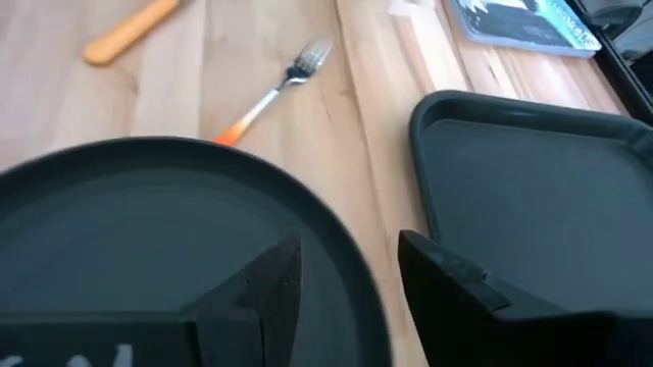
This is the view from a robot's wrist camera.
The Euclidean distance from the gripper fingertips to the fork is 25.7 cm.
